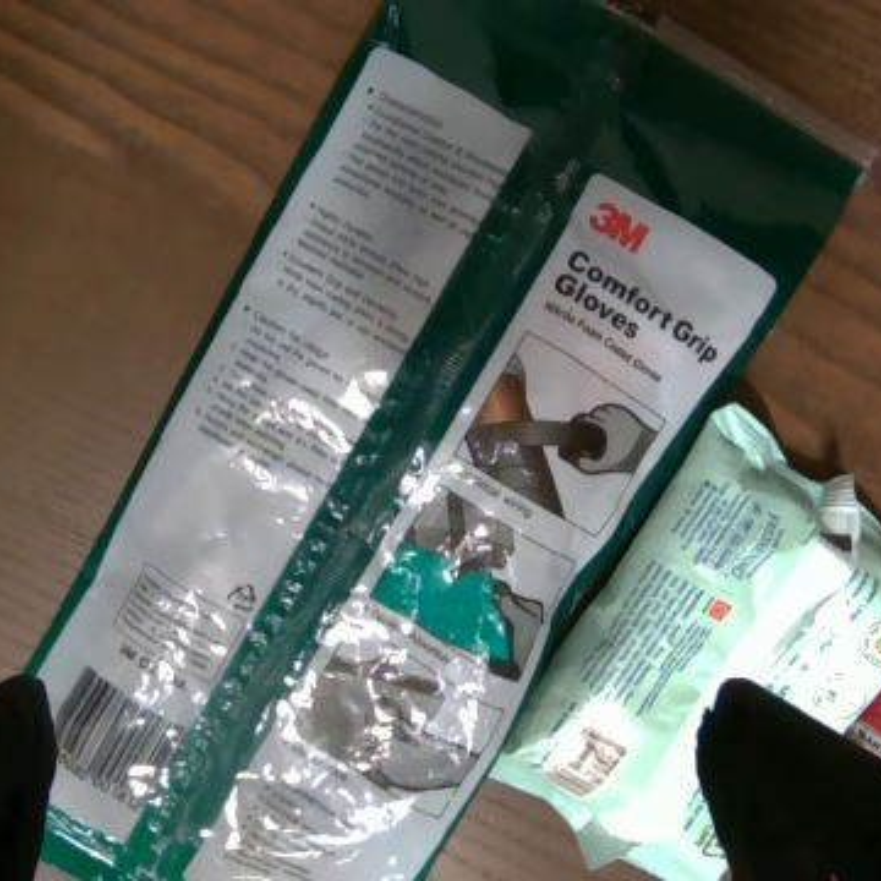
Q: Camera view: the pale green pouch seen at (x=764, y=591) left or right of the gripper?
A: Right
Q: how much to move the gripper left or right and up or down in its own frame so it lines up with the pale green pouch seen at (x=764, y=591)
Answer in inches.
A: 4.2 inches right; 2.3 inches down
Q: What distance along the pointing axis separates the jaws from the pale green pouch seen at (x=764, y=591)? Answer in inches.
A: Around 4.1 inches
